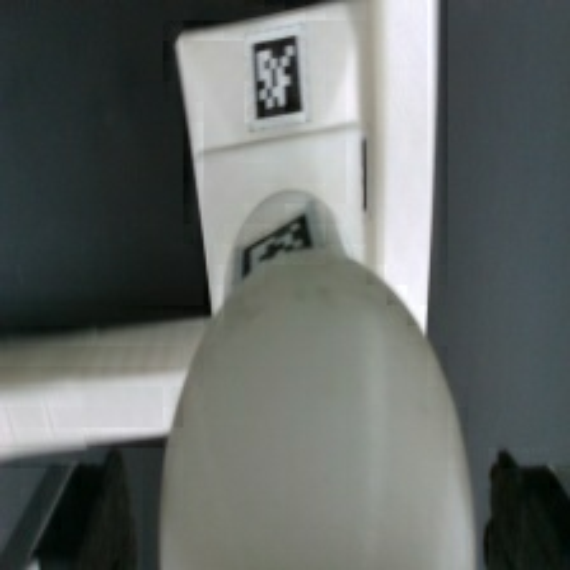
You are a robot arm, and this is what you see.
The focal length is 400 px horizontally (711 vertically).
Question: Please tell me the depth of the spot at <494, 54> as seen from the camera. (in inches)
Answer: 7.5

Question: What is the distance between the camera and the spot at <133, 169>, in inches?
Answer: 7.9

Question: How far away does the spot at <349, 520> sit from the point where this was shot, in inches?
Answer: 2.8

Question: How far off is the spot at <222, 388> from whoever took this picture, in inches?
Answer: 3.1

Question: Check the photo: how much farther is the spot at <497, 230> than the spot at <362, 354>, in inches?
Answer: 5.4

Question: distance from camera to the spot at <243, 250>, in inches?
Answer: 5.6

